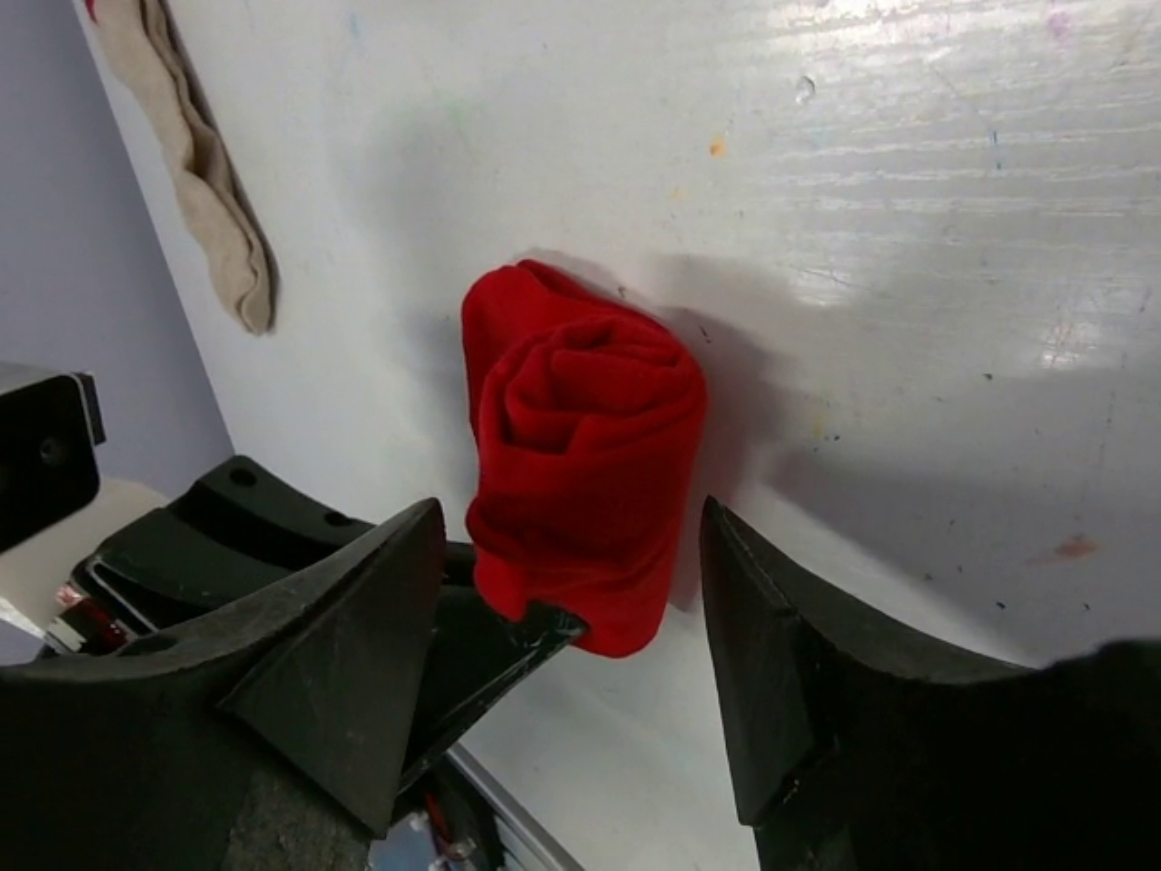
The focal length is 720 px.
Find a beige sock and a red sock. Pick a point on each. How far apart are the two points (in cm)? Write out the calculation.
Beige sock: pixel (142, 55), depth ≈ 34.0 cm
Red sock: pixel (586, 394), depth ≈ 14.7 cm
Gap across the image ≈ 27.8 cm
Depth gap = 34.0 − 14.7 = 19.3 cm
Distance = √(gap across the image² + depth gap²) = √(27.8² + 19.3²) = 33.8 cm
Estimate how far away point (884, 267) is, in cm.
12.0
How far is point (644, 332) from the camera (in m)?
0.153
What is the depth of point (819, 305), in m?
0.132
